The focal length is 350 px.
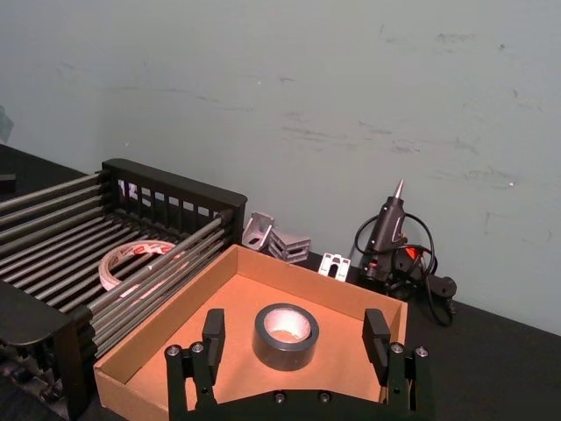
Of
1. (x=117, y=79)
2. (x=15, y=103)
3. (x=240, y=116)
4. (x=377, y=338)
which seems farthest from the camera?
(x=15, y=103)

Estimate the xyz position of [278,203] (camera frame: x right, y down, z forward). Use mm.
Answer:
(-6, -17, 497)

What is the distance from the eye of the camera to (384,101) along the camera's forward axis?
39.0 cm

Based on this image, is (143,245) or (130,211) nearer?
(143,245)

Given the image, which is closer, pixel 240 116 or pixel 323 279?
pixel 323 279

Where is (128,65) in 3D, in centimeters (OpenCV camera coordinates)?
(-23.6, -23.0, 52.4)

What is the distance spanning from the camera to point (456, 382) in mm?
312

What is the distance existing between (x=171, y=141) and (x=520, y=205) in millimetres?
476

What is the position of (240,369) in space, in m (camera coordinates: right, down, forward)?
(-0.036, 0.133, 0.296)

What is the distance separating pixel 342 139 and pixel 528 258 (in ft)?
0.821

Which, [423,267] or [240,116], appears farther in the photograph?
[240,116]

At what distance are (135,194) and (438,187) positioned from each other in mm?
394

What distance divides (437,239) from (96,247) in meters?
0.412

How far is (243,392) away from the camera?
0.907 feet

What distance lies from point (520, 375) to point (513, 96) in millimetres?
272

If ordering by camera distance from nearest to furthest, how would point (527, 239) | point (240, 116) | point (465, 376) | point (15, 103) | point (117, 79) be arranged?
1. point (465, 376)
2. point (527, 239)
3. point (240, 116)
4. point (117, 79)
5. point (15, 103)

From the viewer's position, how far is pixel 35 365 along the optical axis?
255mm

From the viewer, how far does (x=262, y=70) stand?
43.8 centimetres

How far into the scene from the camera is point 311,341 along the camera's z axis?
30.1 cm

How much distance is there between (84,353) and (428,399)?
22.0cm

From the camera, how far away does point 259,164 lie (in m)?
0.488

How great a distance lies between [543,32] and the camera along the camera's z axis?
1.026ft

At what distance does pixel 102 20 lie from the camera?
1.691 feet
